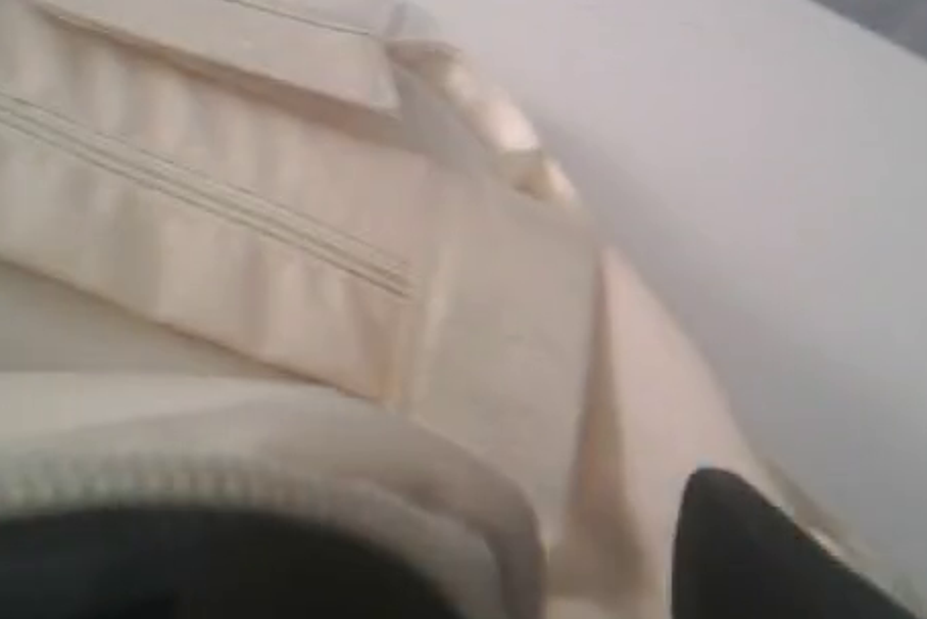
depth from camera for the bag at 315,356
248mm
left or right of the jaws: the bag at 315,356
Left
